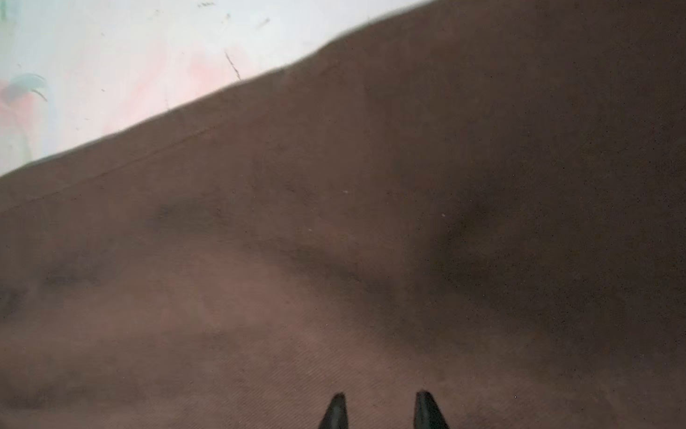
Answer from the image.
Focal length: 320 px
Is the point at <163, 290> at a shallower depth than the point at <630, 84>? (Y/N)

N

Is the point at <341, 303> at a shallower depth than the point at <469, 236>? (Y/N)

N

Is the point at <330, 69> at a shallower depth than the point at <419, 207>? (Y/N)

N

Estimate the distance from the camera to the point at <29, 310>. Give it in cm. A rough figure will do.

roughly 23 cm

